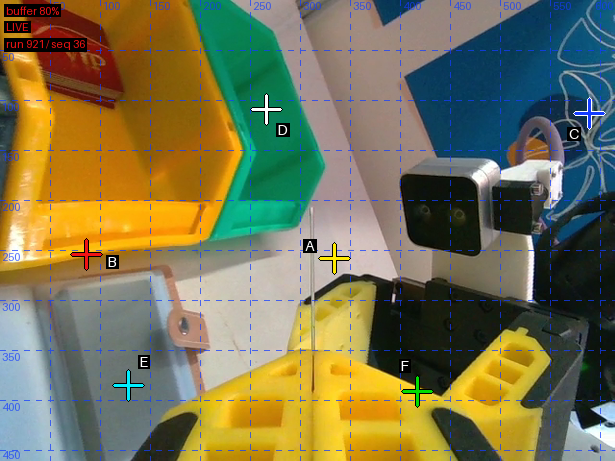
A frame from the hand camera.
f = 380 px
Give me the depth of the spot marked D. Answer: Depth: 35.0 centimetres.
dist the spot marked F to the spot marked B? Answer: About 16.3 centimetres apart.
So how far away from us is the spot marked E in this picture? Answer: Around 19.0 centimetres.
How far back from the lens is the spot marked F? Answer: I'd estimate 7.0 centimetres.
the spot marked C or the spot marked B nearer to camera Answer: The spot marked B is nearer the lens.
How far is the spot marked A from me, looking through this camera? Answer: 47.2 centimetres, roughly.
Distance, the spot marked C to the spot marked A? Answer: Close to 47.7 centimetres.
